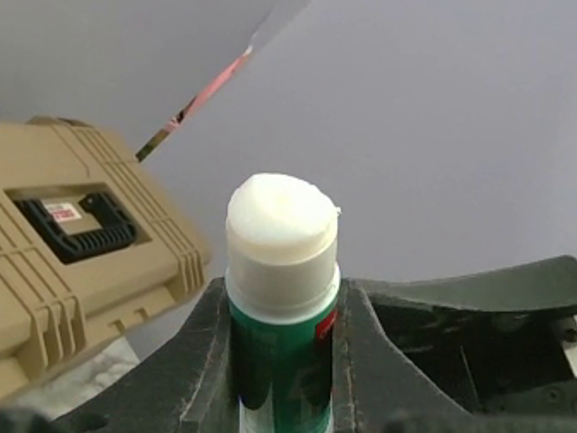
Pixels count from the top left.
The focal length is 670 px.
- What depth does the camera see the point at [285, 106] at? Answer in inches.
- 36.8 inches.
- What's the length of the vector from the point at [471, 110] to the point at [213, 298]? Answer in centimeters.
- 75.9 centimeters.
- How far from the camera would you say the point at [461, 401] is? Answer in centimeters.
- 23.6 centimeters.
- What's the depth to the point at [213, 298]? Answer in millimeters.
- 127 millimeters.
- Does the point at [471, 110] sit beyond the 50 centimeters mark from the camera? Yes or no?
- Yes.
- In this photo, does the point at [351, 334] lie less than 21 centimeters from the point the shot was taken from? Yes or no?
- Yes.
